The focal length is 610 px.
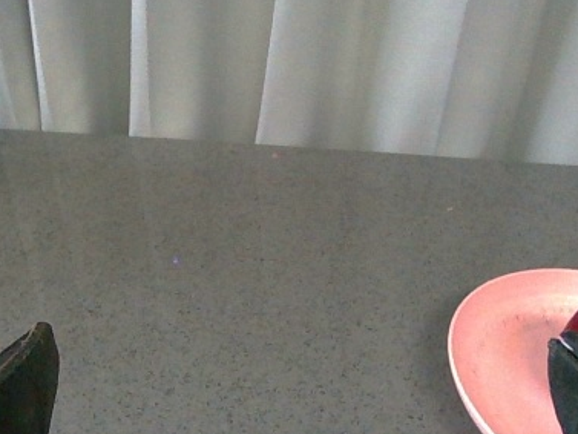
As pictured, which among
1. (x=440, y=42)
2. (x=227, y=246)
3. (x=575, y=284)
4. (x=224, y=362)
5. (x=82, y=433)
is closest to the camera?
(x=82, y=433)

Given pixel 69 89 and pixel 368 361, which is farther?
pixel 69 89

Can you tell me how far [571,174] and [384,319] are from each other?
35.6cm

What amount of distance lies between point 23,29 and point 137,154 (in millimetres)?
191

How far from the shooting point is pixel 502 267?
1.781ft

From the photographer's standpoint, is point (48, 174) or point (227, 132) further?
point (227, 132)

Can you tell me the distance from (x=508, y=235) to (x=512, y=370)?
0.605 ft

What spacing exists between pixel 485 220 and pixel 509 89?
0.177m

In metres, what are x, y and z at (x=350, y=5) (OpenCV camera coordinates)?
(0.064, -0.224, 0.656)

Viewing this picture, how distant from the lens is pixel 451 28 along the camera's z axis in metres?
0.641

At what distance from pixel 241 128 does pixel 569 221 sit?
1.222 feet

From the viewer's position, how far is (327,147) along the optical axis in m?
0.750

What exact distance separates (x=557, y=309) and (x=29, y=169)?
53.9 cm

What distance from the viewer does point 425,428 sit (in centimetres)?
39.0

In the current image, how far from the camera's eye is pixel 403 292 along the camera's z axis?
1.660 feet

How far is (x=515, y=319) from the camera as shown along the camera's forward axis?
1.554 ft

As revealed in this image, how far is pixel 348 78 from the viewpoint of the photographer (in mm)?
706

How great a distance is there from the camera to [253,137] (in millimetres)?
750

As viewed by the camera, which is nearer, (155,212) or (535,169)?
(155,212)

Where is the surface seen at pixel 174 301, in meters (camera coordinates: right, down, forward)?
(-0.092, 0.067, 0.480)

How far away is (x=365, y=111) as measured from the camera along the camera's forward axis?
72.6 centimetres

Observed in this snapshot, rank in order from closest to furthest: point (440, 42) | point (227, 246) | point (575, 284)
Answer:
point (575, 284), point (227, 246), point (440, 42)

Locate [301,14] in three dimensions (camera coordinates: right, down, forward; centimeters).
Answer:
(1.2, -21.2, 64.6)
